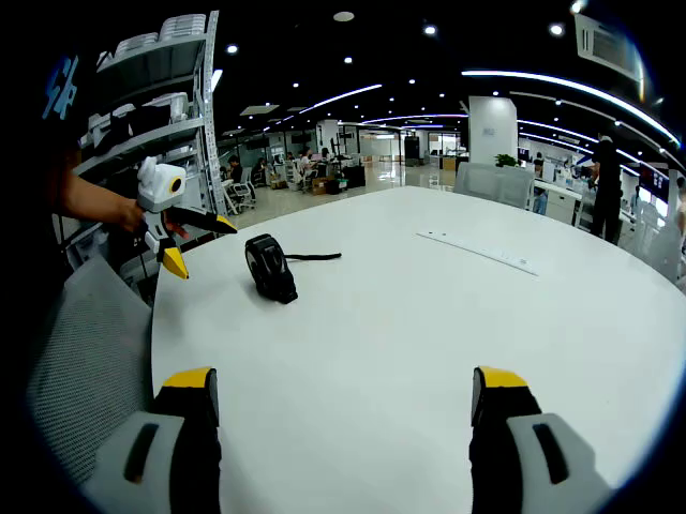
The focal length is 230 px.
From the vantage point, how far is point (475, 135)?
398.1cm

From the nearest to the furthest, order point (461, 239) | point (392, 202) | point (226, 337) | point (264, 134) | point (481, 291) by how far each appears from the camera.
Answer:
point (226, 337) < point (481, 291) < point (461, 239) < point (392, 202) < point (264, 134)

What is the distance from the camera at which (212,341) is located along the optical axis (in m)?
0.25

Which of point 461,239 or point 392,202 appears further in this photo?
point 392,202

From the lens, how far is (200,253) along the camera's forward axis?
531 millimetres

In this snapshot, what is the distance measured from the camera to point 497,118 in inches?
136.95

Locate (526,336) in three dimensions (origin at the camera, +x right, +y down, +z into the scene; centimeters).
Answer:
(23.1, 9.3, 21.1)

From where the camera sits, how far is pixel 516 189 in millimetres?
934

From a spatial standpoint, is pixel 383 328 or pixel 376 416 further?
pixel 383 328

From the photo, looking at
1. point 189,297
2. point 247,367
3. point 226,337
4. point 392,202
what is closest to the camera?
point 247,367

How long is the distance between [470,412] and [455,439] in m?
0.03

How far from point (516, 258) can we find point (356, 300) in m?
0.36

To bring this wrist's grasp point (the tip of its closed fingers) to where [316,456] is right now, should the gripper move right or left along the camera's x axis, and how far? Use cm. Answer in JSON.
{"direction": "left", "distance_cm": 2.8}

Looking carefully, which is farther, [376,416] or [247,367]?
[247,367]

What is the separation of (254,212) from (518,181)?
12.985 ft

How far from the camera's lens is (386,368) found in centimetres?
21.3

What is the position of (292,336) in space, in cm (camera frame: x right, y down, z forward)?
(-6.7, 8.9, 26.3)

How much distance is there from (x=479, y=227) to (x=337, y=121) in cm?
622.7

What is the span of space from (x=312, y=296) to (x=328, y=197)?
4128 mm

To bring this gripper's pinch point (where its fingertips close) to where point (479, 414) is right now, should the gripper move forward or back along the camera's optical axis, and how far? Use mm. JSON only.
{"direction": "back", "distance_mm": 59}

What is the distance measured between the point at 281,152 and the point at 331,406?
6.56m

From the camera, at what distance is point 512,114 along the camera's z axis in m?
3.20

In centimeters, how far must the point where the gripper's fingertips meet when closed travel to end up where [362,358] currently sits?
11.1

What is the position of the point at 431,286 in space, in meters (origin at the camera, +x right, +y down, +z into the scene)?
(0.133, 0.034, 0.336)

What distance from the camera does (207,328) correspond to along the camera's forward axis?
27.7cm

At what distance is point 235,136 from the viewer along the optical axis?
16.370ft

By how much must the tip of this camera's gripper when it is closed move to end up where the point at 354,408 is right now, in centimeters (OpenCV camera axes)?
(0.3, 6.9, 5.0)
